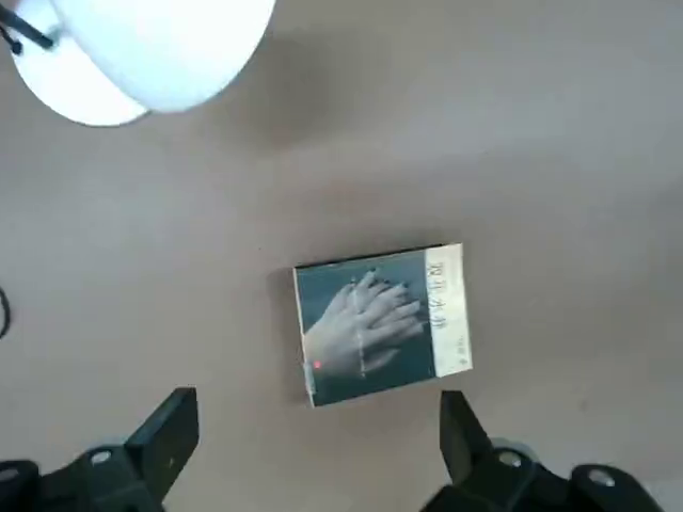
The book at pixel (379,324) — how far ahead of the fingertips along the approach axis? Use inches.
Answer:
13.2
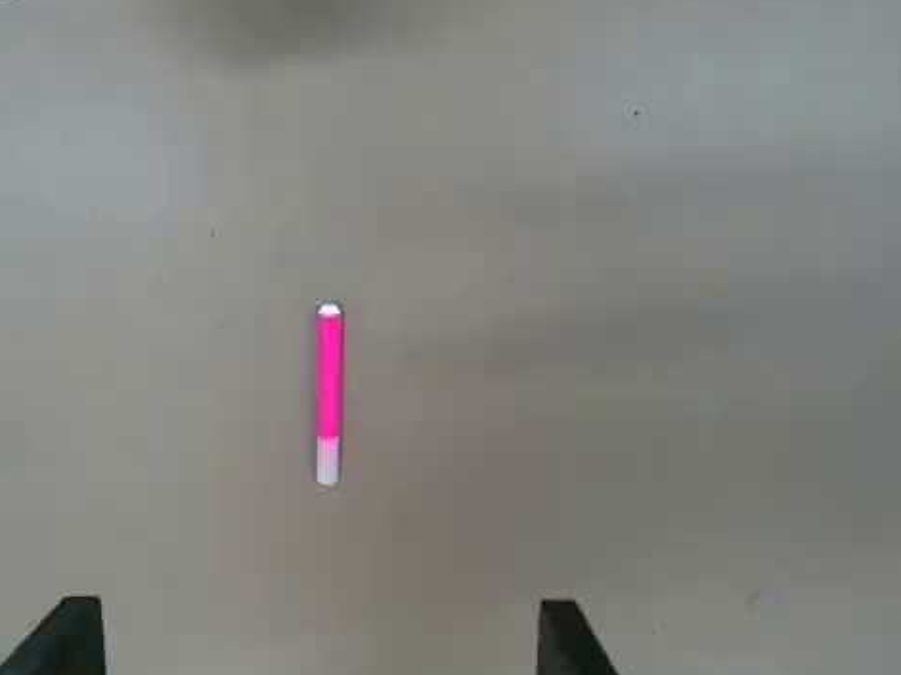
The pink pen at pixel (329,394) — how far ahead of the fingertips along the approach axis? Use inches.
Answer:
15.0
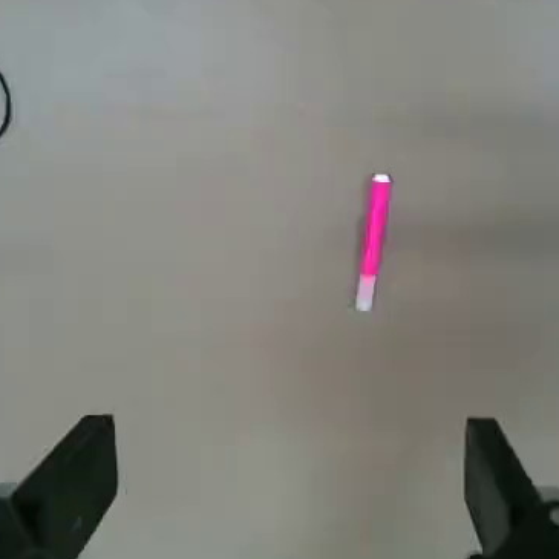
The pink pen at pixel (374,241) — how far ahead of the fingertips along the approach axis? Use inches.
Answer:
16.2
